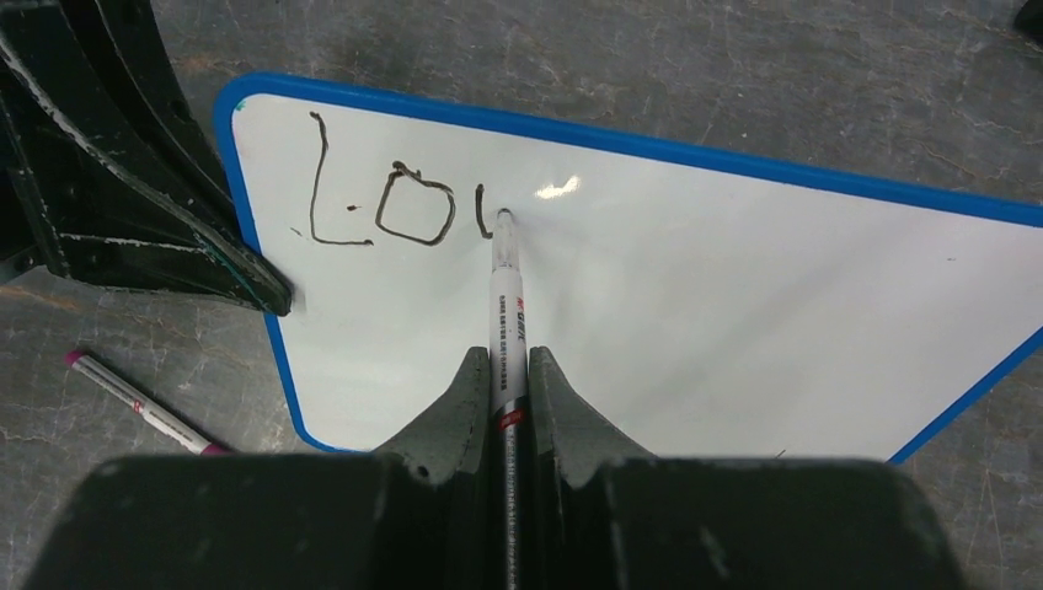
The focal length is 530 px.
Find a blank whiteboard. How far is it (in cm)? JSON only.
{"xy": [780, 306], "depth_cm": 19.4}
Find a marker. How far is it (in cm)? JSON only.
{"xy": [158, 417], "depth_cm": 31.2}
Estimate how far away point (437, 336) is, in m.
0.23
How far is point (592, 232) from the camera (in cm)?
18.2
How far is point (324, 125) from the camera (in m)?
0.17
